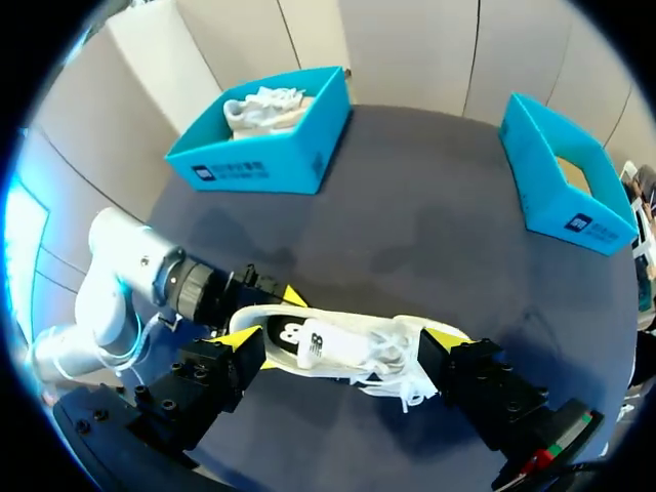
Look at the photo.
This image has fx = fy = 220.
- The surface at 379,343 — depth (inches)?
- 7.9in
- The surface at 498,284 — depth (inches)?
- 10.8in
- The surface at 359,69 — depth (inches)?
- 41.1in
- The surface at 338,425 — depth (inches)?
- 9.3in
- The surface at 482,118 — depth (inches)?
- 46.5in
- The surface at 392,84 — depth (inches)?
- 43.9in
